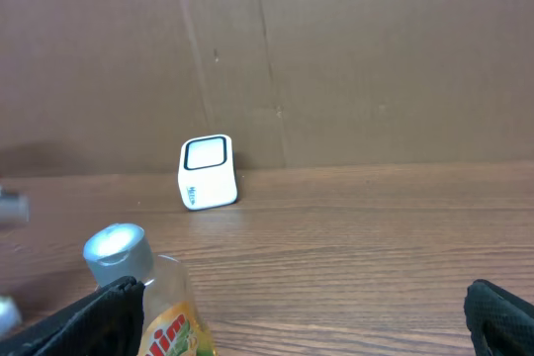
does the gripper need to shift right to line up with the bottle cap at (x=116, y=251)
no
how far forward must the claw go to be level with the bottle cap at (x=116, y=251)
~0.075 m
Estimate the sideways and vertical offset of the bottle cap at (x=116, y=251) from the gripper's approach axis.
left: 0.112 m, down: 0.043 m
